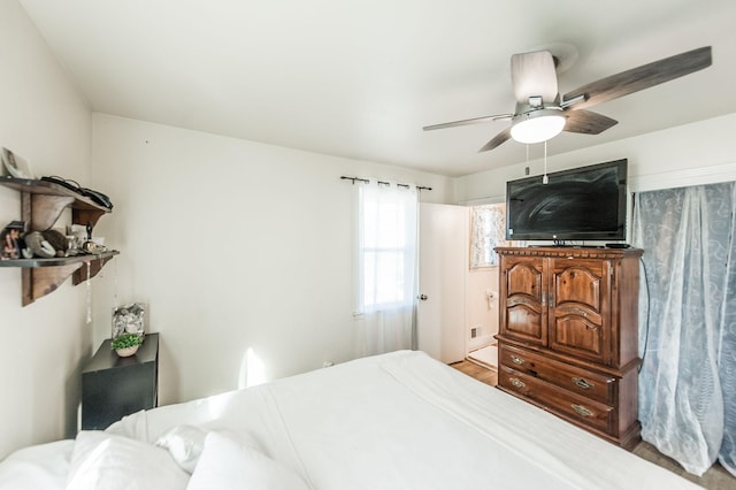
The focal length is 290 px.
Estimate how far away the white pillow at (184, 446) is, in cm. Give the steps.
Opposite edges: (159, 437), (194, 470)
Physical size ~ 18.3 cm
Size in the image = sqrt((194 - 159)**2 + (470 - 437)**2) = 48 px
Distance = focal length * physical size / size in the image = 290 * 18.3 / 48 = 110.6 cm
